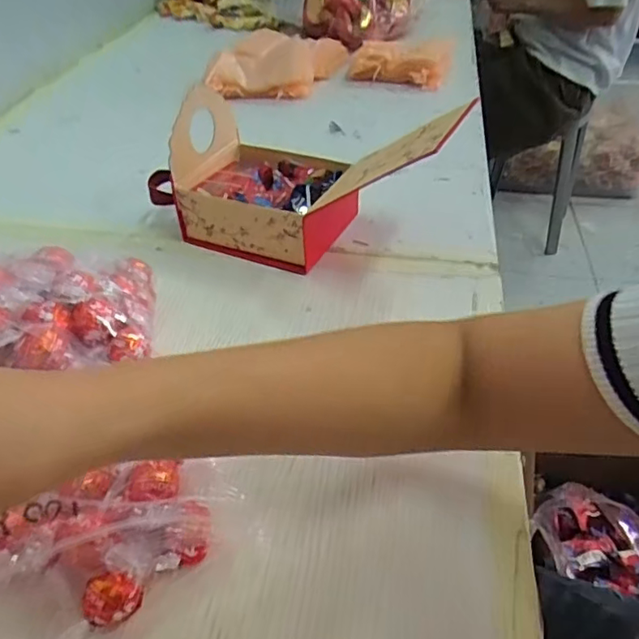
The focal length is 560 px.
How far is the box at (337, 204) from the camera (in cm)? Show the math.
Edges: (174, 120), (454, 133)
True size ≈ 26.0 cm
Apparent size = √((454 − 174)² + (133 − 120)²) = 280 px
Depth = focal length × true size ÷ apparent size = 560 × 26.0 ÷ 280 = 52.0 cm
